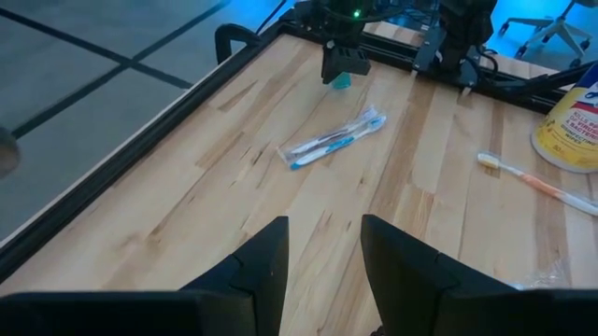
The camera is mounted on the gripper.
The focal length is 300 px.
[request] 3 ft — is the surface at (128, 69) closer than that to the camera?
[reply] nope
[request] 0.6 ft — is the surface at (370, 255) closer than that to the camera?
[reply] yep
[request] 2 ft — is the surface at (476, 203) closer than that to the camera?
[reply] yep
[request] 3 ft — is the surface at (184, 85) closer than that to the camera?
[reply] nope
[request] 0.8 ft — is the surface at (400, 123) closer than that to the camera?
[reply] nope
[request] 20 ft — is the surface at (572, 18) closer than that to the camera?
[reply] yep
[request] Estimate the distance that separates the surface at (370, 255) and the surface at (40, 17). Tell me briefly.
[reply] ~10.9 ft
